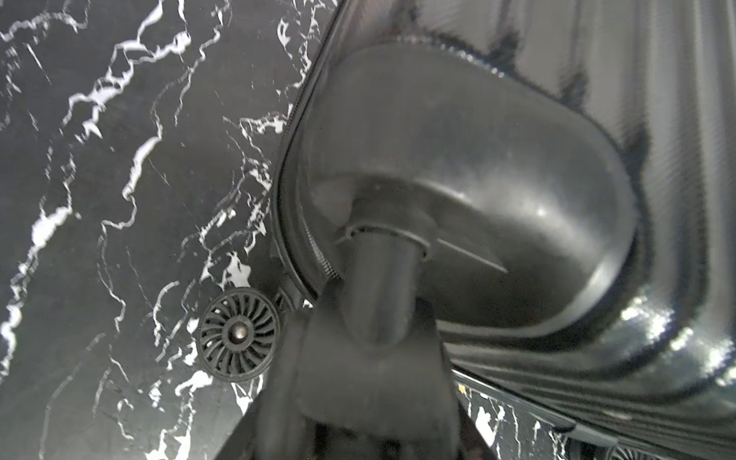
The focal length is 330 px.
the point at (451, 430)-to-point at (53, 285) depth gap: 132 mm
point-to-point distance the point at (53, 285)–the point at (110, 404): 79 mm
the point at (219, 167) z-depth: 252 mm
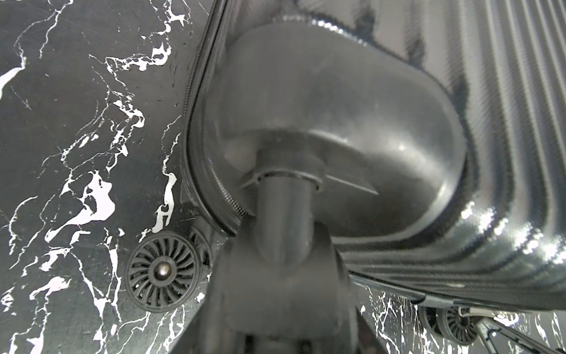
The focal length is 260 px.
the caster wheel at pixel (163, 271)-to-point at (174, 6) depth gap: 61 mm
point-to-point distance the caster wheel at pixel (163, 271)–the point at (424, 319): 331 mm
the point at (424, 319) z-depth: 351 mm
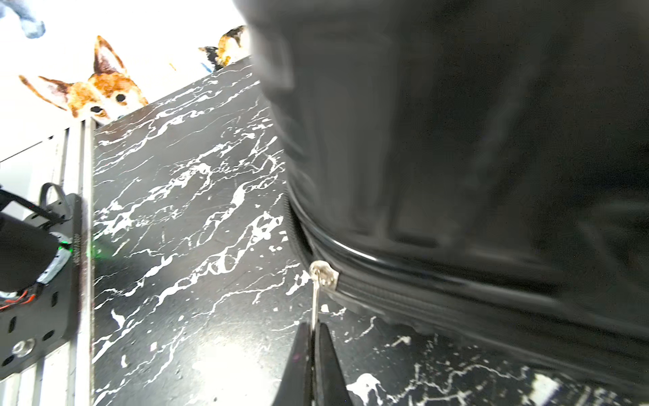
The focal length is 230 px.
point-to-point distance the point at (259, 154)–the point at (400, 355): 253 mm
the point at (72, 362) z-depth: 201 mm
